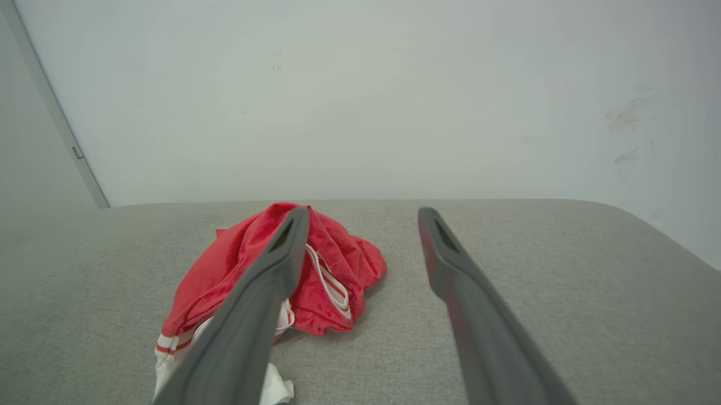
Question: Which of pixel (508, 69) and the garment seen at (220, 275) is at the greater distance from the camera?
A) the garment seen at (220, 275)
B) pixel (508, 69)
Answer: B

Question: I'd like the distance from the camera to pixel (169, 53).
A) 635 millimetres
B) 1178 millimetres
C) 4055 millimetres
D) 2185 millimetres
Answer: A

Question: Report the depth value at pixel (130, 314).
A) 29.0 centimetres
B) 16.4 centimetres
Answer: A

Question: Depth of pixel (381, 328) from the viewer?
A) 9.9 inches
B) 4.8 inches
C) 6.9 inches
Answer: A

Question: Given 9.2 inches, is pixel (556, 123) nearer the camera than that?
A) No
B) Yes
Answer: A

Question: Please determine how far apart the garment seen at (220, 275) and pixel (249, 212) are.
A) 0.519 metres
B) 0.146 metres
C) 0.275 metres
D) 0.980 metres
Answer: C

